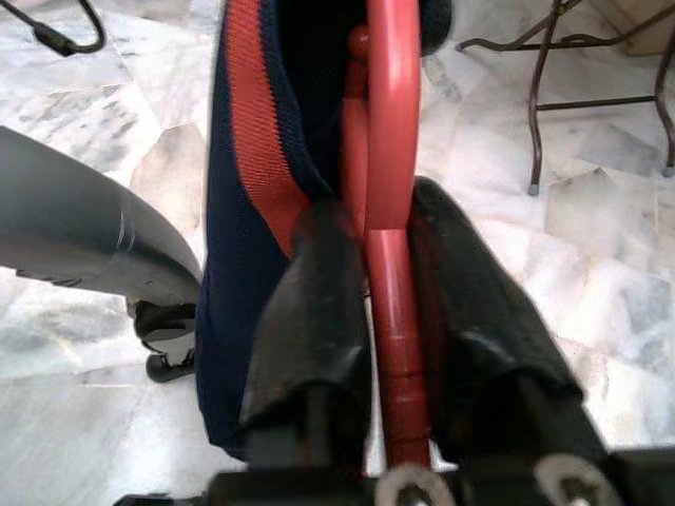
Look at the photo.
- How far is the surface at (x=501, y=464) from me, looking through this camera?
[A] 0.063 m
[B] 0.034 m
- [A] 0.063 m
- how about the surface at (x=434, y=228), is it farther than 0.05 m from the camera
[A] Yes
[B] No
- [A] Yes
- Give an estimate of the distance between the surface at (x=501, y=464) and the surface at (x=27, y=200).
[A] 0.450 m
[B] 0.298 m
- [B] 0.298 m
